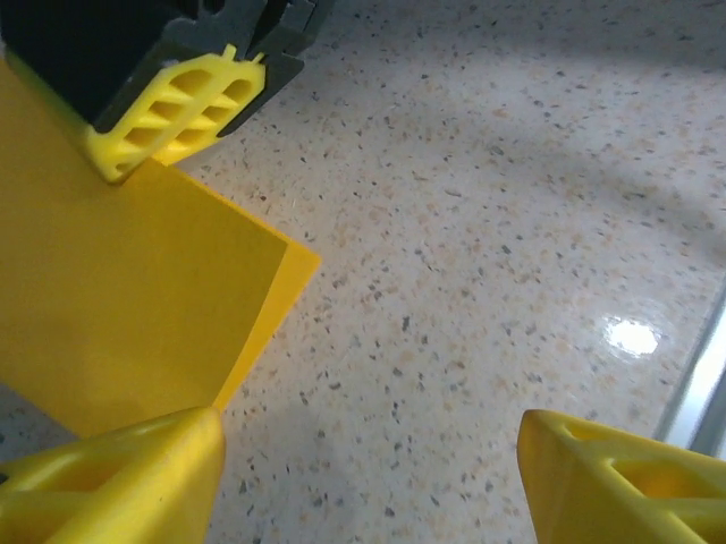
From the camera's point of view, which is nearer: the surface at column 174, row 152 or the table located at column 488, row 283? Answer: surface at column 174, row 152
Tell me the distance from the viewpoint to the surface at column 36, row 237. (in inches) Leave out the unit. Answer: 5.7
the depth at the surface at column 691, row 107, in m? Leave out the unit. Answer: 0.186
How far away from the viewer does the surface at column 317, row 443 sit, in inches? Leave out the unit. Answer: 6.0
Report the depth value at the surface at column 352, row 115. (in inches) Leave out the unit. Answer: 7.1
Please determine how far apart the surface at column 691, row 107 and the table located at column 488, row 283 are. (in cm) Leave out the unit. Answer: 12.0
